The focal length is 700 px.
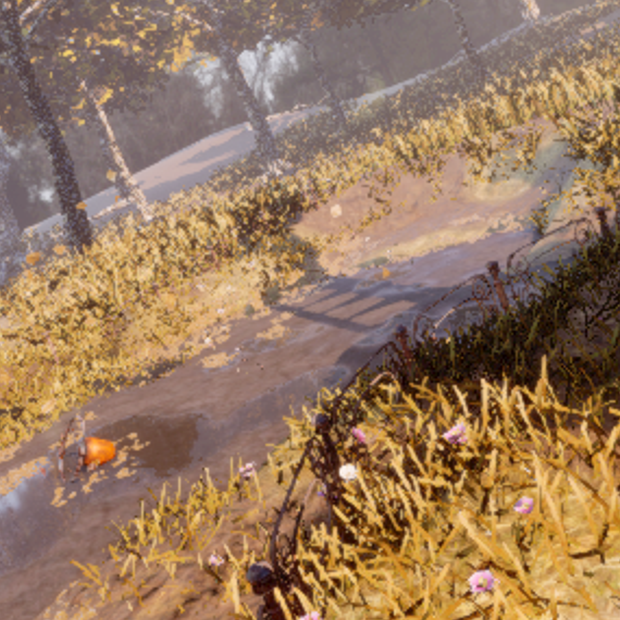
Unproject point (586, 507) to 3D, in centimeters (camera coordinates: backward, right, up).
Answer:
(-413, 147, -105)

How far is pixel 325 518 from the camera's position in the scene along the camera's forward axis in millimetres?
7120

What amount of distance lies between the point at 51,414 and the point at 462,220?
11130 mm

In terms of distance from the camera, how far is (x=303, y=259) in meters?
19.8

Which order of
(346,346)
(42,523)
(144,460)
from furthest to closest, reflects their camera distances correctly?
(346,346)
(144,460)
(42,523)

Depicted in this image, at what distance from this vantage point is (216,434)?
10622 millimetres

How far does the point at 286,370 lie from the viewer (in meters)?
12.4

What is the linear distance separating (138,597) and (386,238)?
14.4 metres

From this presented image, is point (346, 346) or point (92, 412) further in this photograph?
point (92, 412)

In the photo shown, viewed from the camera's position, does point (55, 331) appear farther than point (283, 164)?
No

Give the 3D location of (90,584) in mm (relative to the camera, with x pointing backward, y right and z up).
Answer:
(-7254, -2292, -2770)

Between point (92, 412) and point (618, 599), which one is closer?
point (618, 599)

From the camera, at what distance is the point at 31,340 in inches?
775

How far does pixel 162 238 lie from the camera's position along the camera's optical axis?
25.0m

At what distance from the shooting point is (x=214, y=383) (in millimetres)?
13111

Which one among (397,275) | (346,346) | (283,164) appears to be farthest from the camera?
(283,164)

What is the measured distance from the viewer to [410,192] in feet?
72.2

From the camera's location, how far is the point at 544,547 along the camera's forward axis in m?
4.35

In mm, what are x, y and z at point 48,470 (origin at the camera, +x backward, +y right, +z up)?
(-11532, -4404, -2637)

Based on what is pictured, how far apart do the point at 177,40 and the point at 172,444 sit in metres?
50.3

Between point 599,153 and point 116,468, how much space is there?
1117cm

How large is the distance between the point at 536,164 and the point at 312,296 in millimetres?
6884

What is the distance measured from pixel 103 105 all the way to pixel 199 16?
10.9m
